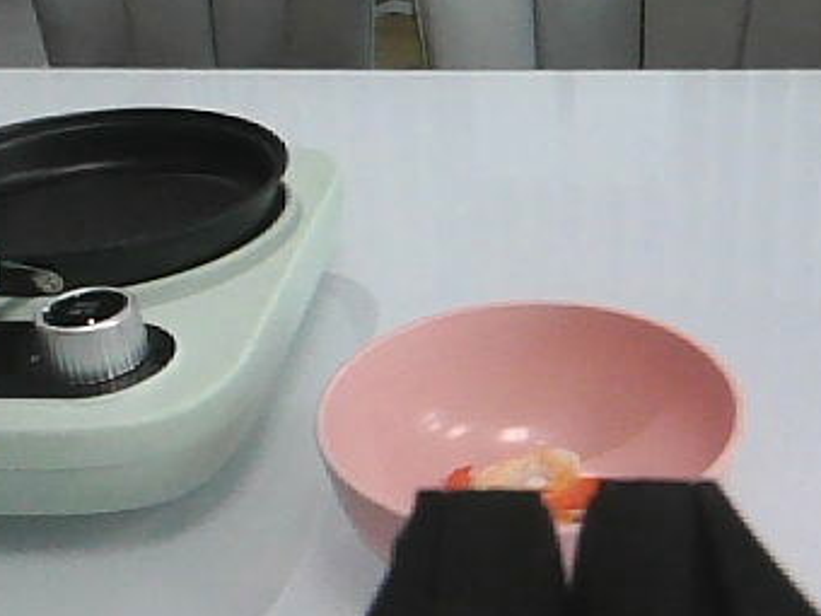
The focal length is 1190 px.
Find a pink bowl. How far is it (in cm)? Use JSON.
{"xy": [481, 385], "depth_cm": 42.0}
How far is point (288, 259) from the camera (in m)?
0.47
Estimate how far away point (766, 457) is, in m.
0.44
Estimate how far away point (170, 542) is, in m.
0.40
